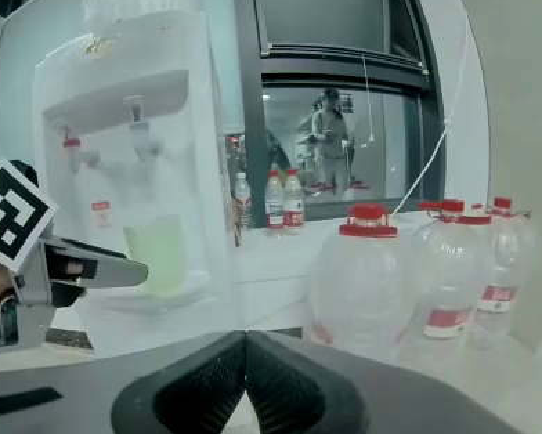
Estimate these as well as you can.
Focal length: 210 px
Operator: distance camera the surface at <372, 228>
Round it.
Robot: 15 in
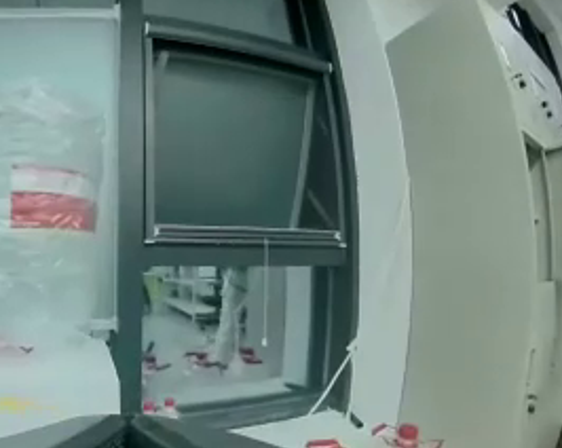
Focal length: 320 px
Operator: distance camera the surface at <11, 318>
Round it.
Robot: 13 in
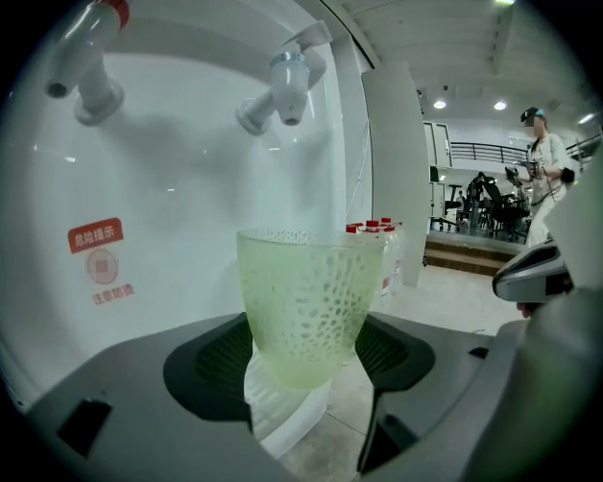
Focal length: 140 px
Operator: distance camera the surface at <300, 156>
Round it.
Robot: 5 in
